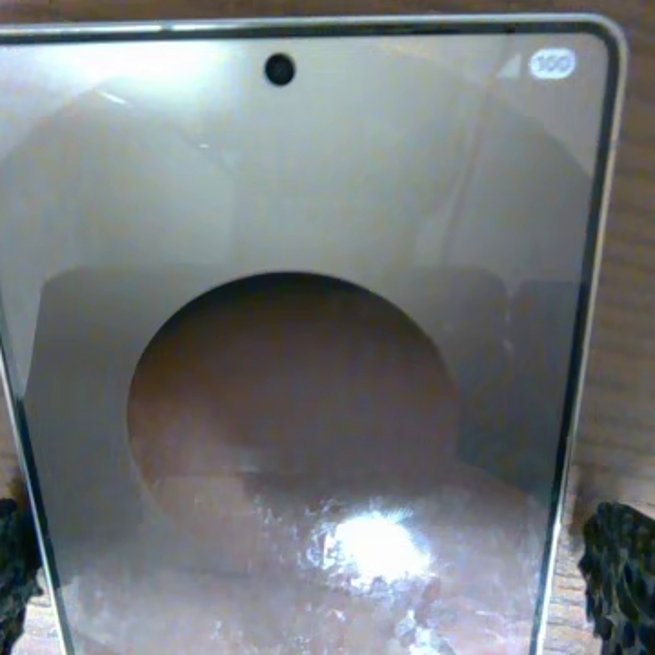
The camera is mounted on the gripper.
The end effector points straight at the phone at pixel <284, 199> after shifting 0 centimeters to the left and 5 centimeters up.
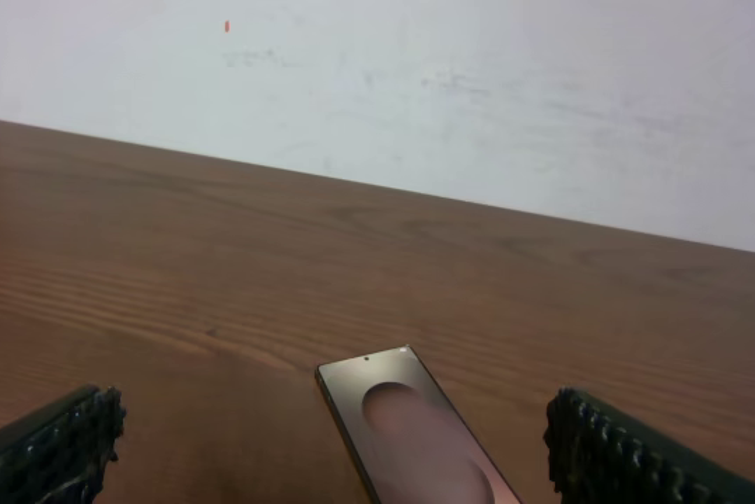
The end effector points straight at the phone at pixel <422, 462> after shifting 5 centimeters to the right and 15 centimeters down.
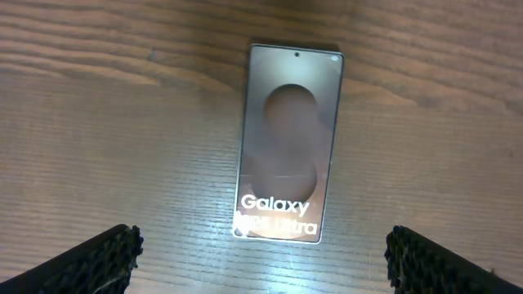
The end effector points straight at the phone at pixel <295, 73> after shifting 3 centimeters to the right and 3 centimeters up.
